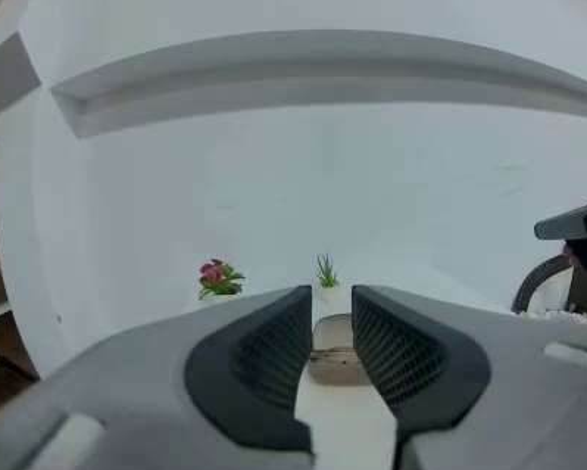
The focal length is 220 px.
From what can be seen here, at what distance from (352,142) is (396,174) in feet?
0.596

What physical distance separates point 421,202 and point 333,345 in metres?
0.533

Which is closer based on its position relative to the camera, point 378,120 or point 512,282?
point 378,120

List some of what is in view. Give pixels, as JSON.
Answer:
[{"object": "case", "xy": [331, 348]}]

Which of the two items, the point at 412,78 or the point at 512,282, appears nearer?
the point at 412,78

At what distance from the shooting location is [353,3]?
0.388m

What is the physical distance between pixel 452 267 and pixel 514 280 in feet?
1.347

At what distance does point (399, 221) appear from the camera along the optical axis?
67.6 centimetres

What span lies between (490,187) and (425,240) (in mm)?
361

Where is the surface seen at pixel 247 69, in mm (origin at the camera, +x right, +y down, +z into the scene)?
(-168, -515, 589)

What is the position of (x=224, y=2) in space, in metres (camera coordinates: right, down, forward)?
(-0.230, -0.616, 0.402)

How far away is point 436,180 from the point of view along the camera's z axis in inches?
25.34

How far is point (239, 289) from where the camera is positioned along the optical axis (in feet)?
2.041

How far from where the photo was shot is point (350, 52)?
1.706ft

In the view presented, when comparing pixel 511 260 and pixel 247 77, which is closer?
pixel 247 77

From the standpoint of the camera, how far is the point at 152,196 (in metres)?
0.684

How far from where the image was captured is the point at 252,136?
635 mm

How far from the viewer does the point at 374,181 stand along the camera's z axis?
652 millimetres
